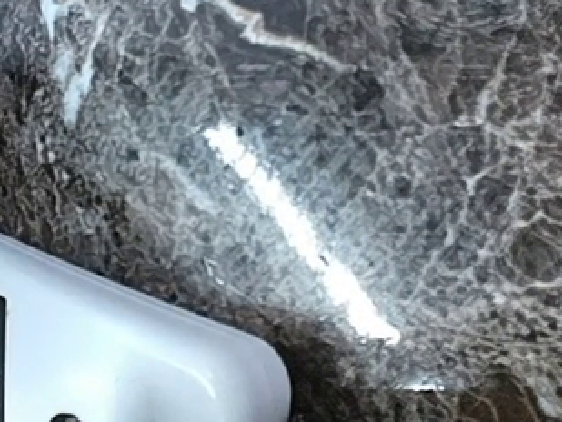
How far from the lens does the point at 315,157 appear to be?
101mm

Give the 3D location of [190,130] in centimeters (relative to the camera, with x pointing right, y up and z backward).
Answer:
(-1.7, 1.5, -11.6)

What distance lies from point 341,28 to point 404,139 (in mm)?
21

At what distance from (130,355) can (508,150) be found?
6.8 centimetres

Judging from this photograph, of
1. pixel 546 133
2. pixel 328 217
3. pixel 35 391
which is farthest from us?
pixel 35 391

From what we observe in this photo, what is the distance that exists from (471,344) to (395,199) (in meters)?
0.024

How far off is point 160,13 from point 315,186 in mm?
50

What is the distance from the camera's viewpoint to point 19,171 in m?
0.151

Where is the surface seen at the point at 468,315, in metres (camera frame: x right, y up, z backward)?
(0.027, -0.015, -0.087)

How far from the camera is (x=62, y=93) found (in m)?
0.139

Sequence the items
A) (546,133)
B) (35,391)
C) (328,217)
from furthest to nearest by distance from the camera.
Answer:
(35,391) → (328,217) → (546,133)

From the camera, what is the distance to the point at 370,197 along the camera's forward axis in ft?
0.314

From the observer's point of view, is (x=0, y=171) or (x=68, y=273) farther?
(x=0, y=171)

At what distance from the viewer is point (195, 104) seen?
115mm

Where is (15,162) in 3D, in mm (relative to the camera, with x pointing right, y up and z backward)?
(-70, 12, -153)

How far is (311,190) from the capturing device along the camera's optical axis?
10.2cm

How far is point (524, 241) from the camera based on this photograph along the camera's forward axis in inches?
3.23

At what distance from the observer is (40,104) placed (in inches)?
5.69

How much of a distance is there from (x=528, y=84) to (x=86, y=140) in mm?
95

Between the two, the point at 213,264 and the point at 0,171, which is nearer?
the point at 213,264

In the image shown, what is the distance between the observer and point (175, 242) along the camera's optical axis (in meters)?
0.120

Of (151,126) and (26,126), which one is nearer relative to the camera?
(151,126)

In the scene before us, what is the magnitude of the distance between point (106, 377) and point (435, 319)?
0.057 m
